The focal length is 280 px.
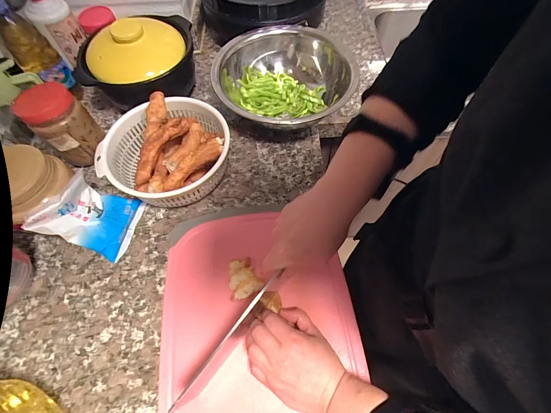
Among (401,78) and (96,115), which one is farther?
(96,115)

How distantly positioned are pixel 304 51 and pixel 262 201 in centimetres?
31.4

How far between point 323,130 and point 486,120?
451 millimetres

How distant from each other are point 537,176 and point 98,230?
20.03 inches

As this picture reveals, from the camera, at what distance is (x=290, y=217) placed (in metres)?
0.314

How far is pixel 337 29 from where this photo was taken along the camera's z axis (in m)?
0.757

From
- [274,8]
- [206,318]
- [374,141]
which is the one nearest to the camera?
[374,141]

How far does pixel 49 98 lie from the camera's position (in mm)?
455

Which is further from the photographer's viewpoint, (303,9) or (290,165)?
(303,9)

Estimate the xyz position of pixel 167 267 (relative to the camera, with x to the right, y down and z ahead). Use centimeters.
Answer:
(-17.4, 9.8, 45.5)

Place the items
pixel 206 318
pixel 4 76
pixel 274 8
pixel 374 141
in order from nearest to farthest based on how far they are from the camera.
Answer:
pixel 374 141 → pixel 206 318 → pixel 4 76 → pixel 274 8

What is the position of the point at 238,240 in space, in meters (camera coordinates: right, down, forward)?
(-0.061, 0.057, 0.469)

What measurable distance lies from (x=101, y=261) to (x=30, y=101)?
275 millimetres

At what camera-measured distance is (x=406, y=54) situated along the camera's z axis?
0.311 meters

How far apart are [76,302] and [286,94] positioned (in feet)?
1.778

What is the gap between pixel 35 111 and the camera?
0.443m

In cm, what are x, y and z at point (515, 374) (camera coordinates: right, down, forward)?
(12.8, 9.0, 15.1)

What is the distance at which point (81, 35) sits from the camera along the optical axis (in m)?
0.610

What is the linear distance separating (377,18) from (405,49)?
69.7cm

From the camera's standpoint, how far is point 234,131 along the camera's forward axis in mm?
580

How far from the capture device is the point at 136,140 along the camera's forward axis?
54.3 centimetres

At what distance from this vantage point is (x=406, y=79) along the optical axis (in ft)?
1.061

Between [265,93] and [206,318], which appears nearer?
[206,318]
